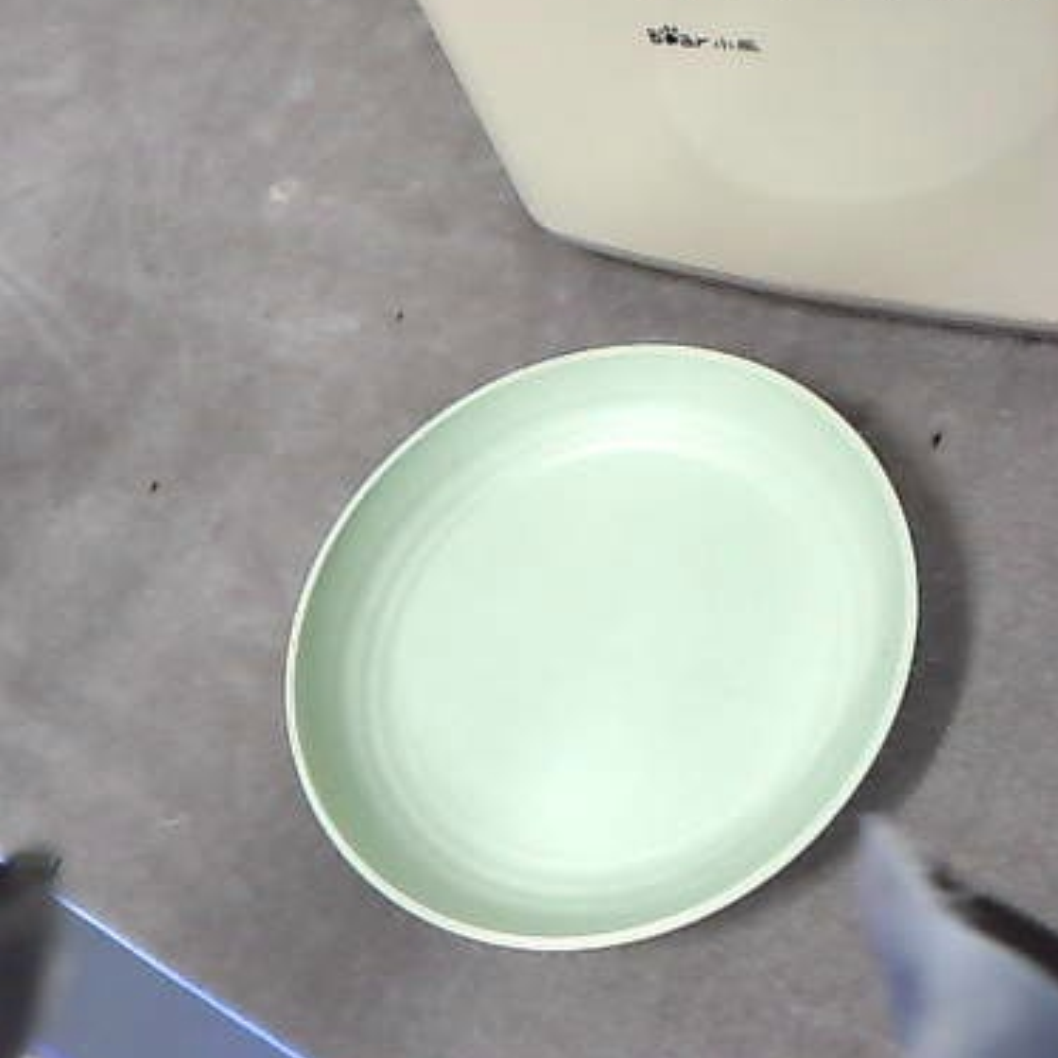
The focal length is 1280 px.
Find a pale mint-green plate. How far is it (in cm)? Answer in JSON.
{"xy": [605, 622], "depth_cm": 40.7}
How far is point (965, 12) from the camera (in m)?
0.29
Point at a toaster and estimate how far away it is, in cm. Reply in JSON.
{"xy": [1053, 140], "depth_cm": 31.1}
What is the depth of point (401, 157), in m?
0.55
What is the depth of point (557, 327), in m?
0.47
